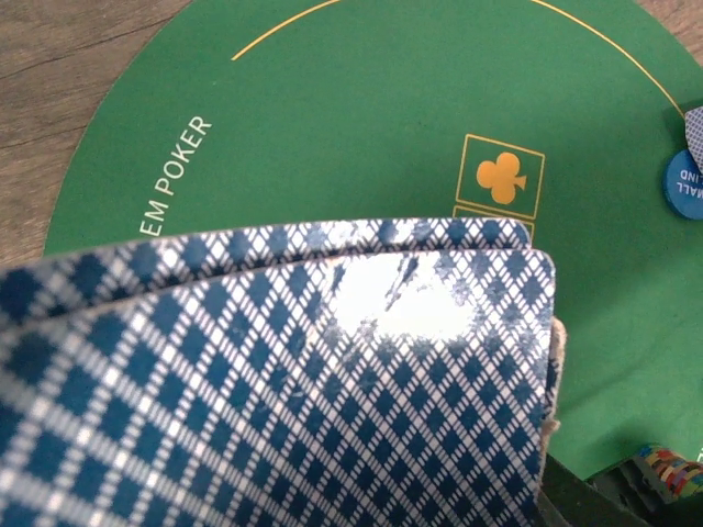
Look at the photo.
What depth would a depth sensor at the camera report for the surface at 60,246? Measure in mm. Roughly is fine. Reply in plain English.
The depth is 223 millimeters.
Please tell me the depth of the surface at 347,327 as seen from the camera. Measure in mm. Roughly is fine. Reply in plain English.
I'd estimate 46 millimeters.
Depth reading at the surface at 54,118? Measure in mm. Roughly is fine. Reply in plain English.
About 226 millimeters.
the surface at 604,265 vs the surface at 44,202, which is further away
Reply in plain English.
That would be the surface at 604,265.
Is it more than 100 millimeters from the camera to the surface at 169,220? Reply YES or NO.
YES
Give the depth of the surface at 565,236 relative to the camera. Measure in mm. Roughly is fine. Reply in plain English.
It's 278 millimeters away.
